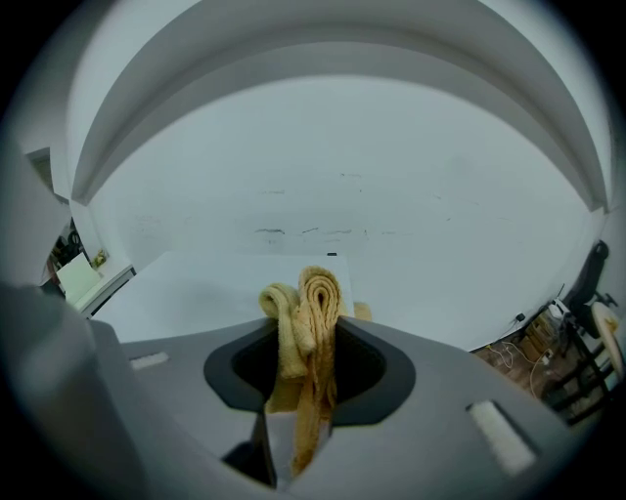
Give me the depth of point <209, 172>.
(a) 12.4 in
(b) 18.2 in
a
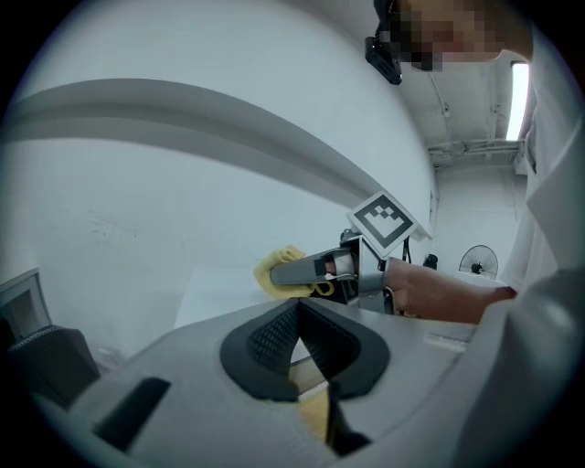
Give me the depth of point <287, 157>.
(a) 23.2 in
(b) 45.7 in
a
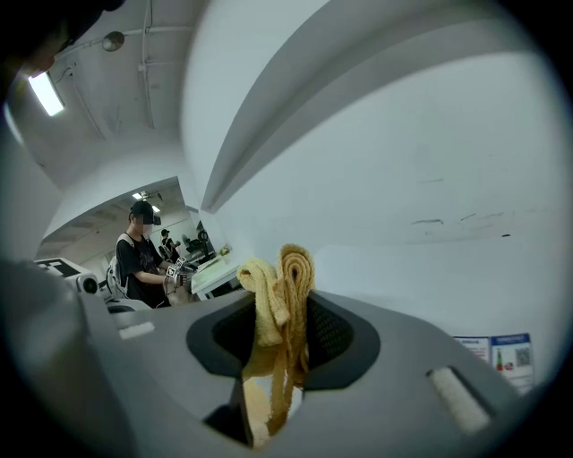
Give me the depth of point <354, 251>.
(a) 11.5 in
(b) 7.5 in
a
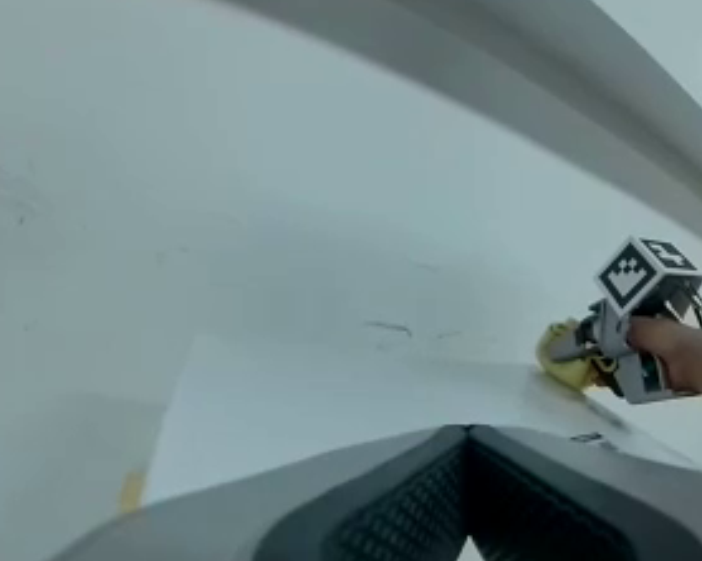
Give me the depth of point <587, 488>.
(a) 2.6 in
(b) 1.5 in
a
